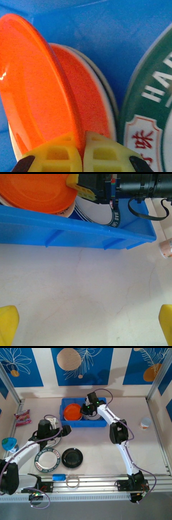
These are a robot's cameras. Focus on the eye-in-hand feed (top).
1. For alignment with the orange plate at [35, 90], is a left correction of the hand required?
Yep.
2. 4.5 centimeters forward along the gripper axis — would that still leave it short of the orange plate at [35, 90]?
Yep.
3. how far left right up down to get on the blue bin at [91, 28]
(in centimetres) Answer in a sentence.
To aim the arm at the blue bin at [91, 28], jog it 0.9 centimeters to the right and 5.7 centimeters up.
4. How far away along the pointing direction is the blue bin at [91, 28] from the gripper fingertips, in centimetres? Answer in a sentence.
Counting only the direction the gripper points, the blue bin at [91, 28] is ahead of the jaw tips by 7.9 centimeters.
